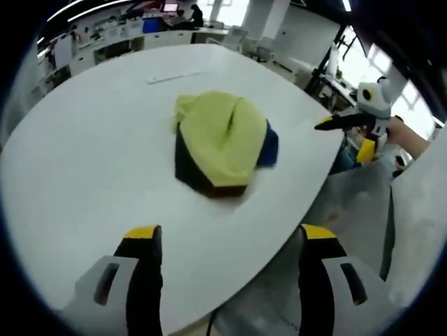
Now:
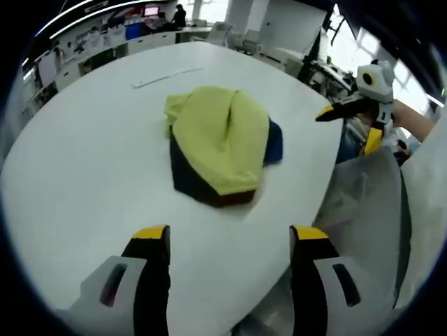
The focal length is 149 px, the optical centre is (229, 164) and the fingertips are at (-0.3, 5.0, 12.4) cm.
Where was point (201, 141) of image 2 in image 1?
[204, 138]
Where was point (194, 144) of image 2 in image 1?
[197, 141]
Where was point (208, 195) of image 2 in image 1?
[204, 186]
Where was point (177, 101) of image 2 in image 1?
[186, 101]
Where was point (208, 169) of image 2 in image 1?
[207, 163]
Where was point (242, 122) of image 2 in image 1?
[242, 126]
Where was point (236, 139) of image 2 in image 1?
[235, 141]
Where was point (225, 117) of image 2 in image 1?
[227, 120]
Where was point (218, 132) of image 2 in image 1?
[219, 133]
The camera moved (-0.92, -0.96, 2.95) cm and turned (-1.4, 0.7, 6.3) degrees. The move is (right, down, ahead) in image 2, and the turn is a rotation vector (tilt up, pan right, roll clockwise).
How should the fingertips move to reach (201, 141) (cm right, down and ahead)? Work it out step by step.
In image 1: (204, 138)
Lens distortion: small
With the camera's turn undone = (204, 138) rotated by (1.4, -0.7, -6.3) degrees = (199, 137)
Parallax in y = 137 - 141 = -4 px, too small to triangulate
Estimated depth ≈ 21.2 cm
Right of the camera ≈ -4.1 cm
Down from the camera ≈ -3.4 cm
Offset = (right, down, depth) - fingertips = (-4.1, -3.4, 21.2) - (-0.3, 5.0, 12.4) = (-3.8, -8.4, 8.8) cm
Between the fingers? no
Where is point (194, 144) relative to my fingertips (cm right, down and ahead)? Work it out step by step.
In image 1: (197, 141)
Lens distortion: small
With the camera's turn undone = (197, 141) rotated by (1.4, -0.7, -6.3) degrees = (192, 141)
Parallax in y = 141 - 144 = -3 px, too small to triangulate
Estimated depth ≈ 20.8 cm
Right of the camera = (x - centre x) * depth / focal length = (194 - 229) * 20.8 / 149 = -4.9 cm
Down from the camera = (y - centre y) * depth / focal length = (144 - 164) * 20.8 / 149 = -2.8 cm
Offset = (right, down, depth) - fingertips = (-4.9, -2.8, 20.8) - (-0.3, 5.0, 12.4) = (-4.6, -7.8, 8.4) cm
Between the fingers? no
